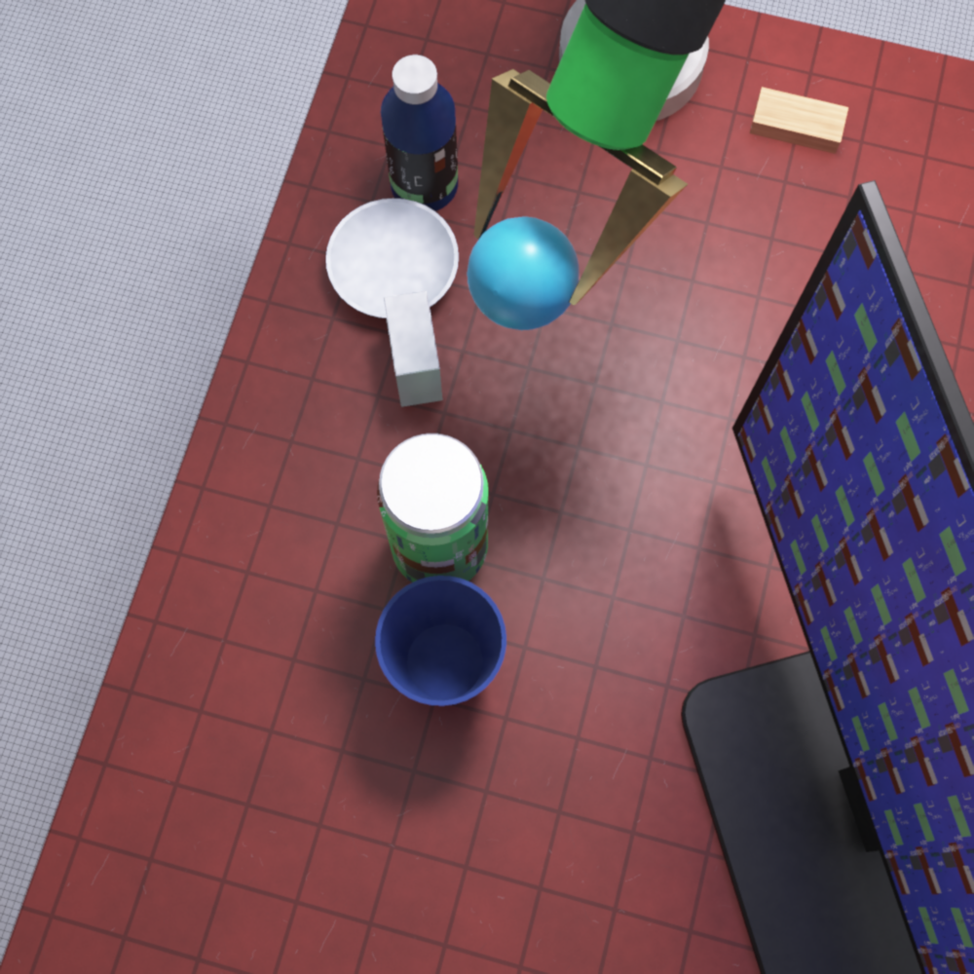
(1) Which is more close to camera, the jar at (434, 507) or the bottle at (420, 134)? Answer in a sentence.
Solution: Weighing the jar at (434, 507) against the bottle at (420, 134) for camera distance, the nearer is the jar.
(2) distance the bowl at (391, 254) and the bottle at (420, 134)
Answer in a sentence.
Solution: A straight line from the bowl at (391, 254) to the bottle at (420, 134) would be 11.3cm long.
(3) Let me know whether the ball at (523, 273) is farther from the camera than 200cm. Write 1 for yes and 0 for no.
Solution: 0
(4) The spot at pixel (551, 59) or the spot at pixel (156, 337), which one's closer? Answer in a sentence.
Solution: Between the spot at pixel (156, 337) and the spot at pixel (551, 59), the one that comes first in depth is the spot at pixel (551, 59).
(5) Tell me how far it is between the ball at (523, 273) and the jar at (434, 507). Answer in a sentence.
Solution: As the crow flies, the ball at (523, 273) to the jar at (434, 507) is 15.1cm.
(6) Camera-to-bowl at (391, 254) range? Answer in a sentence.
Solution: The estimated depth of the bowl at (391, 254) from the camera is 101.3cm.
